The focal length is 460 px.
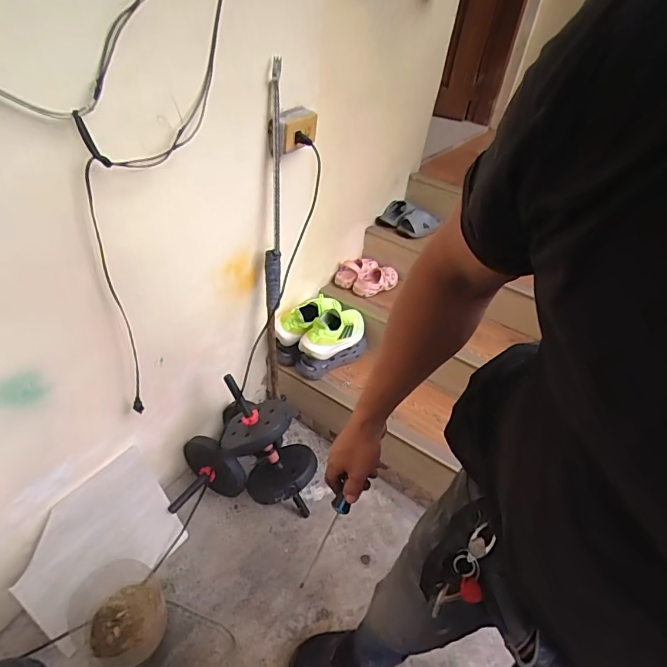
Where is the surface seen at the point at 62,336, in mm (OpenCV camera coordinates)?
(-501, 5, 854)

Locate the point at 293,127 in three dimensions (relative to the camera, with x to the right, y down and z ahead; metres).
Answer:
(-0.095, -0.487, 1.092)

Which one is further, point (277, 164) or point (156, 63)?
point (277, 164)

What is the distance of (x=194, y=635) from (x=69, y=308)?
0.85m

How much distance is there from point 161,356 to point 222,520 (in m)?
0.54

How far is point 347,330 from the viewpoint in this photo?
1474 millimetres

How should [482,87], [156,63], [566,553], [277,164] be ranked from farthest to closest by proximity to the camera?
1. [482,87]
2. [277,164]
3. [156,63]
4. [566,553]

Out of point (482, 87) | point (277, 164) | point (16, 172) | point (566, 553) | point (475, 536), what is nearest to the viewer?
point (566, 553)

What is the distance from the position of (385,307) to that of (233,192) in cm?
77.0

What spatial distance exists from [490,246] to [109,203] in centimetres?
71.6

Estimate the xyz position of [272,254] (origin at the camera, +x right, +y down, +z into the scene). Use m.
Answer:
(-0.164, -0.210, 1.236)

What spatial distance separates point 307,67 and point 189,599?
52.63 inches

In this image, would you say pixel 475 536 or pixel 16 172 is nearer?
pixel 475 536

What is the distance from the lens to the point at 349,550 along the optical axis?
133.7 centimetres

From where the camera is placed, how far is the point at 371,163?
5.331 feet

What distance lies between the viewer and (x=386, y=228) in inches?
71.17

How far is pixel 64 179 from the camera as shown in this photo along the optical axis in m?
0.74

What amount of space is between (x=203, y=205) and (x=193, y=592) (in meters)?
0.97

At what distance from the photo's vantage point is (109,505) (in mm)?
1136

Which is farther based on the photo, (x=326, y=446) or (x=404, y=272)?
(x=404, y=272)

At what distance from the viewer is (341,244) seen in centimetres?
175.4

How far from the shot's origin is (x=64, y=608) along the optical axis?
3.374 feet

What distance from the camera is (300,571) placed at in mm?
1259
